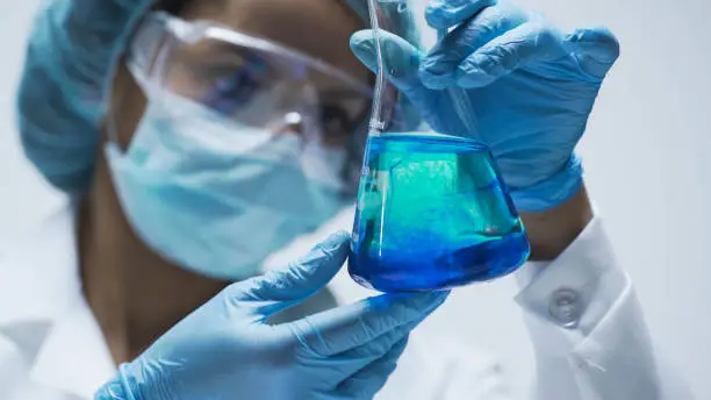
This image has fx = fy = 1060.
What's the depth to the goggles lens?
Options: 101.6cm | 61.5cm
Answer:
61.5cm
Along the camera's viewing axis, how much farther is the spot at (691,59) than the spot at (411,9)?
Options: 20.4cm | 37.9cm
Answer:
20.4cm
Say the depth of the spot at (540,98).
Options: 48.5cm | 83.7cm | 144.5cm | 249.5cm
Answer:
48.5cm
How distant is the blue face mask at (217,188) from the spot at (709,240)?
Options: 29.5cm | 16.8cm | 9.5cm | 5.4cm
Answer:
29.5cm
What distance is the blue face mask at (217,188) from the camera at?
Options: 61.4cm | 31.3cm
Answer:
61.4cm
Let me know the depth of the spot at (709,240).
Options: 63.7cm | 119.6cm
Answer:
63.7cm
